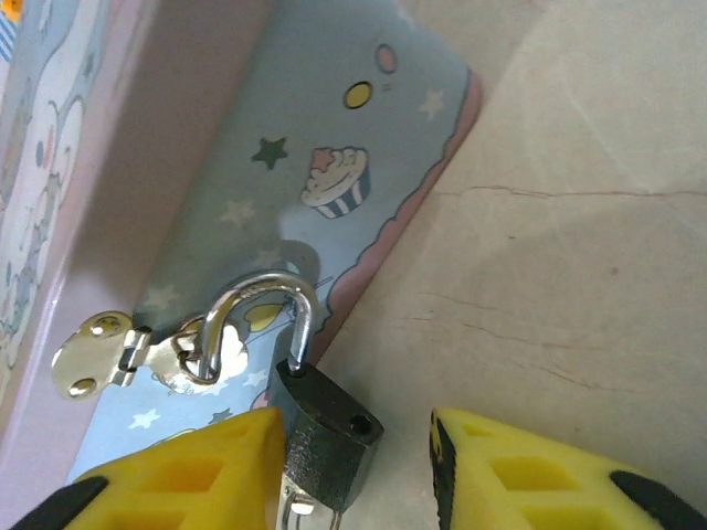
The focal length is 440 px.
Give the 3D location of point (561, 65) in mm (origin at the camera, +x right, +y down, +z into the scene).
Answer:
(46, -43, 92)

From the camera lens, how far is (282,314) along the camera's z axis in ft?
0.35

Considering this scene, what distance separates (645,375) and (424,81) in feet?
0.23

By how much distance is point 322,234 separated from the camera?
0.10 m

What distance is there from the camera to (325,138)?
0.08 meters

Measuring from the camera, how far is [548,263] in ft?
0.29

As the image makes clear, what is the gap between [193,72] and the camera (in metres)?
0.06

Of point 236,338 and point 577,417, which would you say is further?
point 236,338

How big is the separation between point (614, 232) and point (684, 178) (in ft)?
0.04

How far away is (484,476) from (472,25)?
103 millimetres

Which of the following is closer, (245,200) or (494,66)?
(245,200)

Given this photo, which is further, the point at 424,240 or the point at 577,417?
the point at 424,240

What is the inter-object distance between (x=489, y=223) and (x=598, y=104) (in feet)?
0.10

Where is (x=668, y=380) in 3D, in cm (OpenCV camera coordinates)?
(5.4, 1.9, 7.3)

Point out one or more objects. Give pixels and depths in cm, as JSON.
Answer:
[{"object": "blue pouch", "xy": [331, 122], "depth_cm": 8.3}, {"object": "tabletop", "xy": [574, 221], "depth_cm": 8.6}, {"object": "hasp", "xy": [106, 359], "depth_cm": 8.4}, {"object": "padlock", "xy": [326, 433], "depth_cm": 9.6}]

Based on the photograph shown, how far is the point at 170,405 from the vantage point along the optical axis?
104 millimetres

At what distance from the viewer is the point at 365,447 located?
95 millimetres

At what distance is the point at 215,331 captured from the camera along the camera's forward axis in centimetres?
9.2
